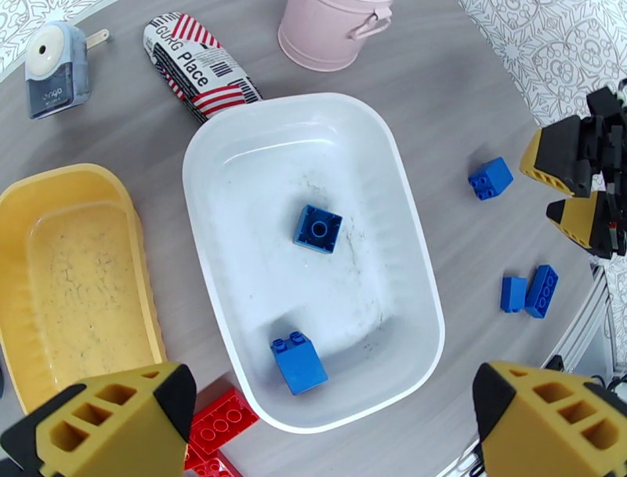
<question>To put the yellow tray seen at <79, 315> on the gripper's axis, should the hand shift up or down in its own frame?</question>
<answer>down</answer>
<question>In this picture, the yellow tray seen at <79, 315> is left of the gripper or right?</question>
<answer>left</answer>
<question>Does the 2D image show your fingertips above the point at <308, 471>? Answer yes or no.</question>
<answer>Yes.</answer>
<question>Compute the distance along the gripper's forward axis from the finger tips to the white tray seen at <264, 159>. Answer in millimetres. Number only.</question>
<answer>222</answer>
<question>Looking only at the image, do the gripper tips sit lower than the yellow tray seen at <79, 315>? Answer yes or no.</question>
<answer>Yes.</answer>
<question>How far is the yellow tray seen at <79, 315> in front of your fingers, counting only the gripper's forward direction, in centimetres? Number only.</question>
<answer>10.3</answer>
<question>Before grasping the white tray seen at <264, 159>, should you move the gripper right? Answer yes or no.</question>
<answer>No.</answer>
